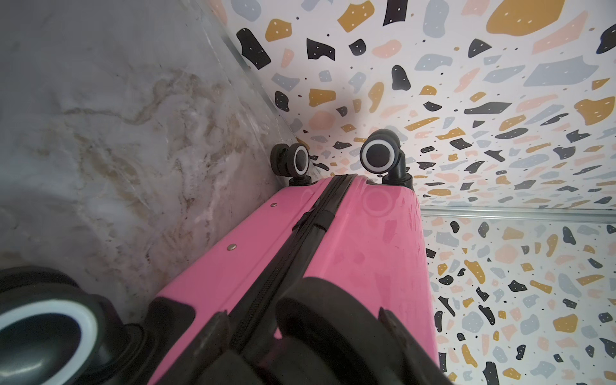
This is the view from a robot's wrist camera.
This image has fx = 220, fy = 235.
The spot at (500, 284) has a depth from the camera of 0.651 m.
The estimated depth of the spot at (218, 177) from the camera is 0.262 m.
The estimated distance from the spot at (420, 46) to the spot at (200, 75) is 0.264 m.
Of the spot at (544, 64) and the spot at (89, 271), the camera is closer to the spot at (89, 271).
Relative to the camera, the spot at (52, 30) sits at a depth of 0.136 m.
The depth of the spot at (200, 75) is 0.237 m.
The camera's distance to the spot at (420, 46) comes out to 0.267 m.
